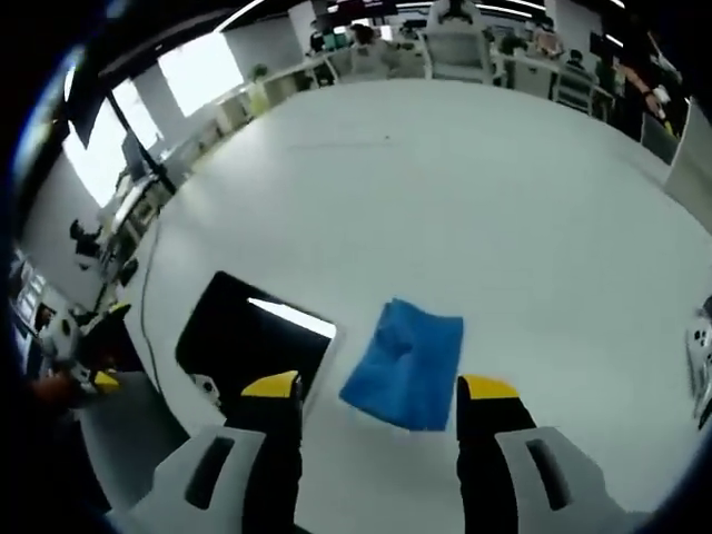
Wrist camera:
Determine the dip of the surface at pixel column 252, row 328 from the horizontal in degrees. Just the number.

1

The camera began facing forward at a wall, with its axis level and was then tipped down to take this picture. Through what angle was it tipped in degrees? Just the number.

55

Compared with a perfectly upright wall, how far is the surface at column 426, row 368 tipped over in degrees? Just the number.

81

